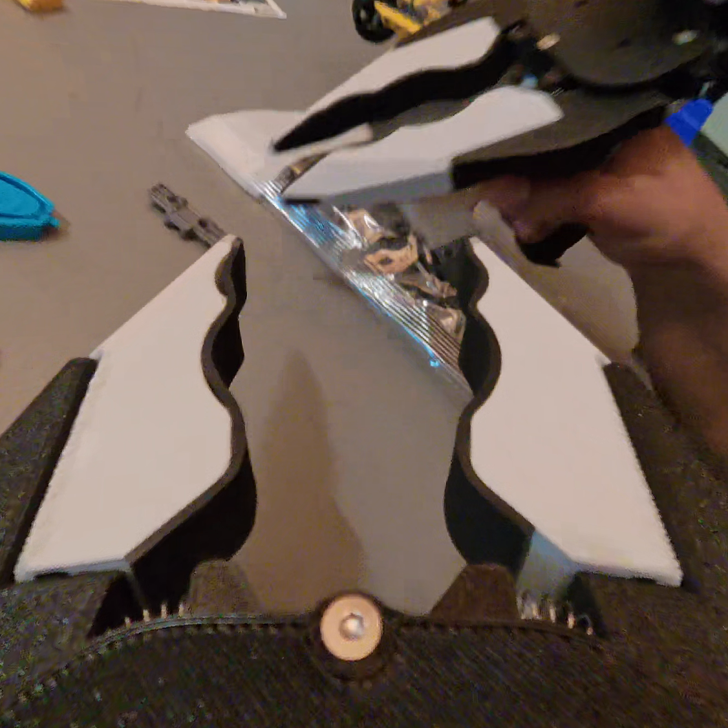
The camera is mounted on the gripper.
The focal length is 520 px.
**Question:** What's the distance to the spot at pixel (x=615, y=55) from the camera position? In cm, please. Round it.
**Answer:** 17 cm

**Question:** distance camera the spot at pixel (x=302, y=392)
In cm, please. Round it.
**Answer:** 21 cm

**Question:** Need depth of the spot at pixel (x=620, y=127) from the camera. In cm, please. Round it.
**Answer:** 16 cm

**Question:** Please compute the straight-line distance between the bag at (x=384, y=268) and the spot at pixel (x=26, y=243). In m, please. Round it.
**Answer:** 0.14 m

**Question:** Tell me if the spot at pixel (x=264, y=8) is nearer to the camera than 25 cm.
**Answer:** no

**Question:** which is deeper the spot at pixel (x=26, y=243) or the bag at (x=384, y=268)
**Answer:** the bag at (x=384, y=268)

